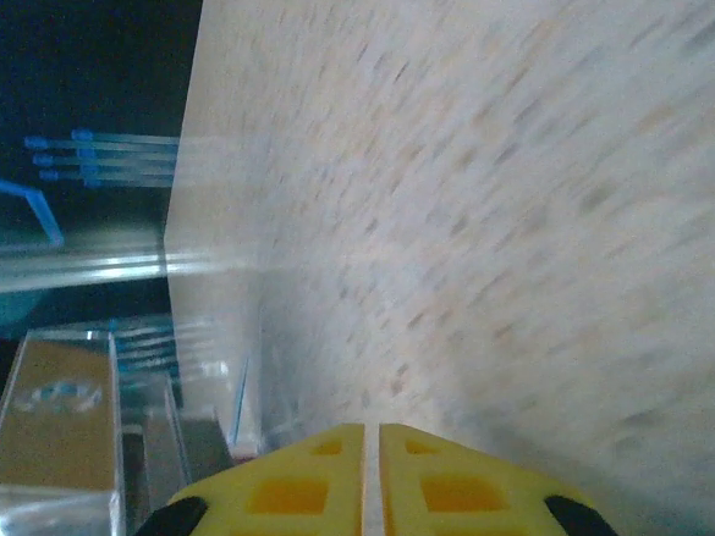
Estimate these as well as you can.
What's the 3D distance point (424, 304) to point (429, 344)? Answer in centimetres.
0.9 cm
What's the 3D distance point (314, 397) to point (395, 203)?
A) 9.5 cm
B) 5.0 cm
A)
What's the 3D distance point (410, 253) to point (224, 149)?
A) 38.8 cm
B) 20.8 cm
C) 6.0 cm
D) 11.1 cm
B)
